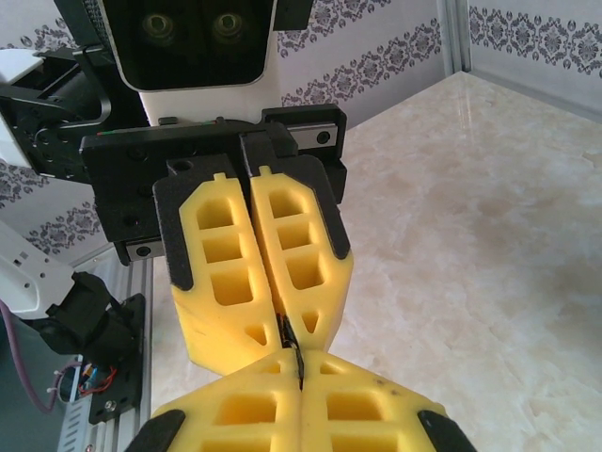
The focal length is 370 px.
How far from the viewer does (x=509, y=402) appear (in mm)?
321

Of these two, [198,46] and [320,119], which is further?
[320,119]

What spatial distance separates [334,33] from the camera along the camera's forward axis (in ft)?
2.242

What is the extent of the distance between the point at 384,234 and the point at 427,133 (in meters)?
0.238

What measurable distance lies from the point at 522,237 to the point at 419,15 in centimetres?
50.9

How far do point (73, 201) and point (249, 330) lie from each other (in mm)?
752

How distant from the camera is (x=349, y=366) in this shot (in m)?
0.080

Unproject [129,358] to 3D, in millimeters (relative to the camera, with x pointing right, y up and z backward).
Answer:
(-240, -179, -513)

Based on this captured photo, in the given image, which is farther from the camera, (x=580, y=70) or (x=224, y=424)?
(x=580, y=70)

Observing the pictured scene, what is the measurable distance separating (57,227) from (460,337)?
0.746 meters

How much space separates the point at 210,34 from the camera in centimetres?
10.2

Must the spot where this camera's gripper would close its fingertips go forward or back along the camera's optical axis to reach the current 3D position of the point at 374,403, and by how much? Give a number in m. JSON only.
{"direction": "back", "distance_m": 0.023}

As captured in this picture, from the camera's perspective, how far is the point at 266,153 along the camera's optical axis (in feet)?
0.416

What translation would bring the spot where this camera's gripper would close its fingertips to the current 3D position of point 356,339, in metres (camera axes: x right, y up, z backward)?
(0.061, -0.089, -0.326)

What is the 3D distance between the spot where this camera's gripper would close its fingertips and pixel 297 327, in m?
0.011

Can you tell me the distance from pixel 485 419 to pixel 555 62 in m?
0.550

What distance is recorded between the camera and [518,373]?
33.4cm

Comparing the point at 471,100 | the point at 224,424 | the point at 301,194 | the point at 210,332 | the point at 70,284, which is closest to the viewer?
the point at 224,424

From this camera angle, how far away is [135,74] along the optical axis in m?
0.106

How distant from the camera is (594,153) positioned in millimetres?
475

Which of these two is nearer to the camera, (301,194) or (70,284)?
(301,194)

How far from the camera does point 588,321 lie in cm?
34.2

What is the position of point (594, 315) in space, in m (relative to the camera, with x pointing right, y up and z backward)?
(0.276, -0.081, -0.344)

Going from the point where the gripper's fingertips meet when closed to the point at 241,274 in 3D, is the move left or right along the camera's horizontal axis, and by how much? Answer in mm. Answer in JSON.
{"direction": "left", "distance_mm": 18}

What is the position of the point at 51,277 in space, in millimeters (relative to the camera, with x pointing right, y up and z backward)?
(-291, -55, -426)

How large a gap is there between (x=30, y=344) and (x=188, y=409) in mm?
743

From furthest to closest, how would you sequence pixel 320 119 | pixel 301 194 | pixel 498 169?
pixel 498 169, pixel 320 119, pixel 301 194
